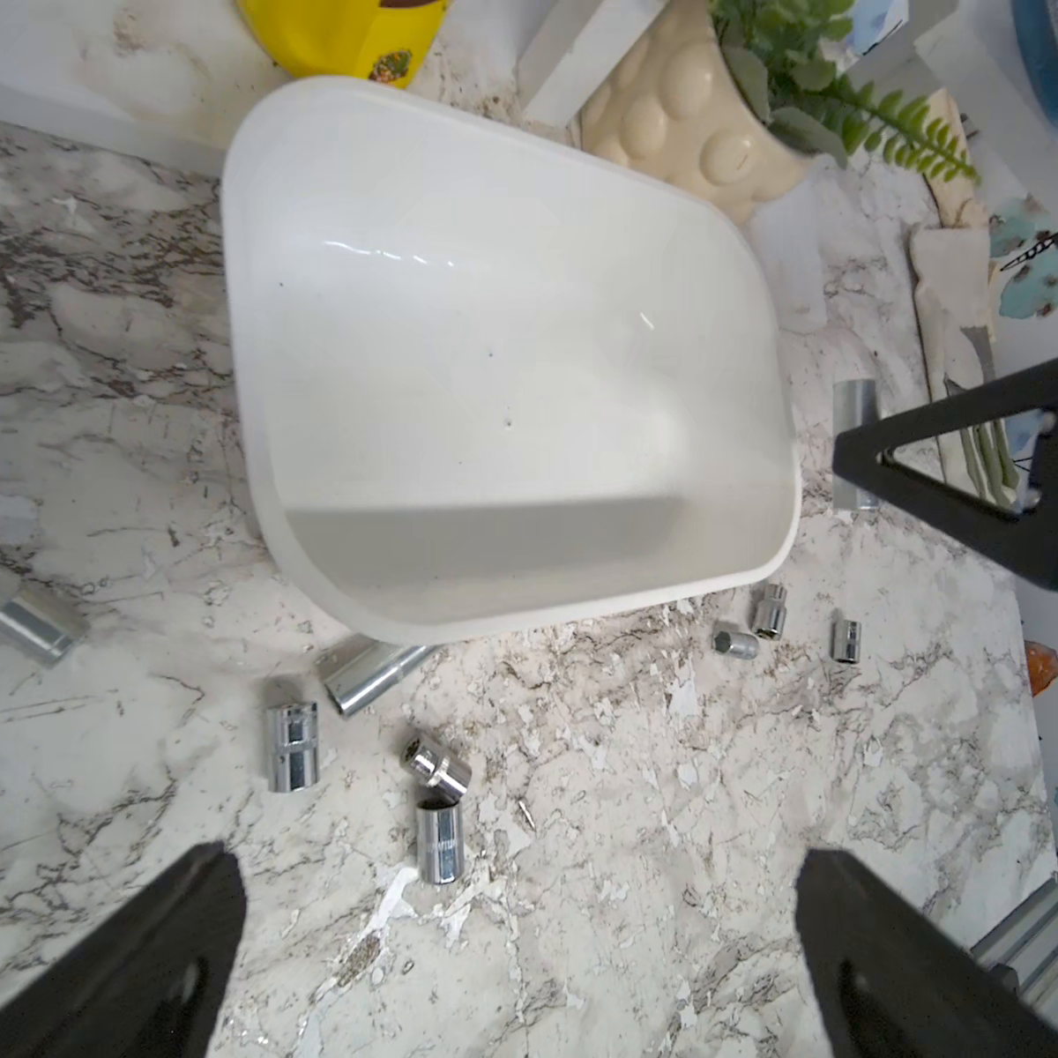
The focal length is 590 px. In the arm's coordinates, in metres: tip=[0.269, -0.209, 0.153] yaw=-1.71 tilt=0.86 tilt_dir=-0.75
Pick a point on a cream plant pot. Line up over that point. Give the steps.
Cream plant pot: at (669, 119)
Spot straight below the gripper: (302, 765)
Gap right in the image ≈ 0.121 m
Gap up in the image ≈ 0.249 m
Image right, in the arm's axes = (cos(yaw), sin(yaw)) = (cos(-1.71), sin(-1.71)) = (-0.139, -0.990)
Image up, in the arm's axes = (-sin(yaw), cos(yaw)) = (0.990, -0.139)
Move = gap right × image right + gap up × image up = 0.121 × (-0.139, -0.990) + 0.249 × (0.990, -0.139) = (0.230, -0.154) m
Goal = tip + move = (0.269, -0.209) + (0.230, -0.154) = (0.499, -0.363) m
Length of the move = √(0.230² + (-0.154)²) = 0.277 m
Lined up before moving (within 0.02 m)? 0.277 ≥ 0.02, so no
